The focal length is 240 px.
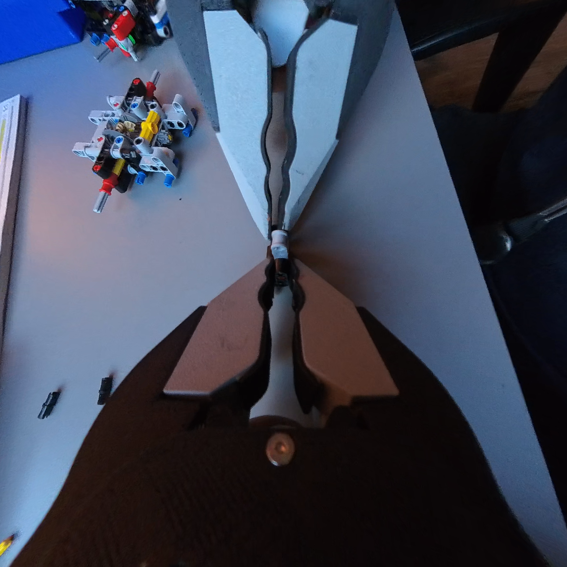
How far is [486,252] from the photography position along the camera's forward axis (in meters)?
0.176

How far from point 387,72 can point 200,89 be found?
15.2 centimetres

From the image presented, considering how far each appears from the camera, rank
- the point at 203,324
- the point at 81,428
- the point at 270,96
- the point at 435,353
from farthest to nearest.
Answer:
the point at 81,428 → the point at 435,353 → the point at 270,96 → the point at 203,324

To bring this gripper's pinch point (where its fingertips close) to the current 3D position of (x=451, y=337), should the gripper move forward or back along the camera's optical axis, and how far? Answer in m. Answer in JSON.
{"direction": "back", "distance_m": 0.022}

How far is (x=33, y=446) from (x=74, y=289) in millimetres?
105

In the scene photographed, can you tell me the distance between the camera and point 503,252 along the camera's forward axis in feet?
0.553

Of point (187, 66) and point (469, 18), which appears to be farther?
point (469, 18)

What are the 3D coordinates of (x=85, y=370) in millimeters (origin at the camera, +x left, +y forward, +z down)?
(136, 163, 59)

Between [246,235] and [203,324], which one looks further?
[246,235]

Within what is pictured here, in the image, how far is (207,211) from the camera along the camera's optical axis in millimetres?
176

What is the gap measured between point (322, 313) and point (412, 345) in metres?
0.074

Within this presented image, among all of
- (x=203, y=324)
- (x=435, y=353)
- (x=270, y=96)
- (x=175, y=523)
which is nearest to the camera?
(x=175, y=523)

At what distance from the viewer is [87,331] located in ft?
0.555

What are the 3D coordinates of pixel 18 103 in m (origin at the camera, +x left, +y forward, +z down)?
(0.260, 0.233, -0.177)

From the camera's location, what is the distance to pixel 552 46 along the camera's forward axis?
2.987 ft

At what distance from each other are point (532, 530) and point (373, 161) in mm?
209

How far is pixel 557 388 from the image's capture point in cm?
19.1

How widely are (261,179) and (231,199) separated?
55 millimetres

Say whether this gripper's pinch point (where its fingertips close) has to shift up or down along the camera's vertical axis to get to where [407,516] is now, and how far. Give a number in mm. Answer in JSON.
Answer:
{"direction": "down", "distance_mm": 55}

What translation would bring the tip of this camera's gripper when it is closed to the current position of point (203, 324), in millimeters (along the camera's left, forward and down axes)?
(29, -66, 30)

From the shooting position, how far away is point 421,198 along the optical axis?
15.1 centimetres

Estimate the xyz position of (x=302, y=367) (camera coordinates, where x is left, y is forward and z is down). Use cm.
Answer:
(-0.6, 7.2, 2.5)

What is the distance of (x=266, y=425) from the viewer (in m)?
0.136

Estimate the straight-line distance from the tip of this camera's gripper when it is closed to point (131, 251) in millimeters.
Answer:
118

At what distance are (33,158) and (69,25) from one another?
0.463 feet

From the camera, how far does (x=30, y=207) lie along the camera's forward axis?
20.6cm

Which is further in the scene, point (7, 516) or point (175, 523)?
point (7, 516)
